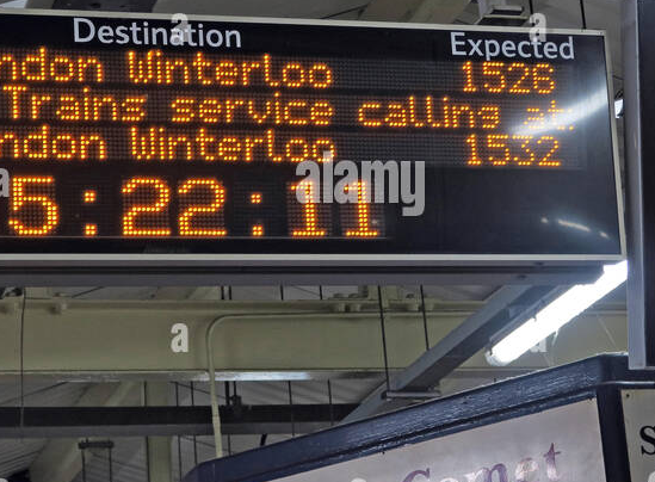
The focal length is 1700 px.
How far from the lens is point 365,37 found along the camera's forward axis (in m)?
4.64

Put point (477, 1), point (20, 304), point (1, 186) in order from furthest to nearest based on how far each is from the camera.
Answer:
1. point (20, 304)
2. point (477, 1)
3. point (1, 186)

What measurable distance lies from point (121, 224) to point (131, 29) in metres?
0.55

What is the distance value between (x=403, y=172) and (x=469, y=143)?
21 centimetres

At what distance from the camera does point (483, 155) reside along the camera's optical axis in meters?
4.60

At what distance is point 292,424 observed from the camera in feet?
42.0

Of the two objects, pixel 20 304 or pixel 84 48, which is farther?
pixel 20 304

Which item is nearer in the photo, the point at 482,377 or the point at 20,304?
the point at 20,304

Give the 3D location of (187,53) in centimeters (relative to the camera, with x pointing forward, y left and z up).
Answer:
(452, 37, 50)

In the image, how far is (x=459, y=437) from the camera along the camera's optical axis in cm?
653

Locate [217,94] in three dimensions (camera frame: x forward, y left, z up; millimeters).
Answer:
(4491, 289, 385)

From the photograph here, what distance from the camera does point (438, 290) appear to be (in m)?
11.0

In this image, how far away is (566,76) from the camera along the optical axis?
4734 mm

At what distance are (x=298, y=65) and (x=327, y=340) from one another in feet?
21.0

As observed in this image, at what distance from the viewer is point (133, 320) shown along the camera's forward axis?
10.6m

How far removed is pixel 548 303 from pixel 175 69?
135 inches

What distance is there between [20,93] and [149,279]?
58cm

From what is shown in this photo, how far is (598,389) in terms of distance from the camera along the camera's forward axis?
6178 millimetres

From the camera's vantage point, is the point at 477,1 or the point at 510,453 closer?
the point at 477,1

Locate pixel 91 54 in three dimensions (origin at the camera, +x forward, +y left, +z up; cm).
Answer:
(446, 62, 49)

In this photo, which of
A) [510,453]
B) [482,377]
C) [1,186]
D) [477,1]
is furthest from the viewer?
[482,377]

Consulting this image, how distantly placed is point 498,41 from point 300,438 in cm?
268

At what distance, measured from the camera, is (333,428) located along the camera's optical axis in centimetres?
695
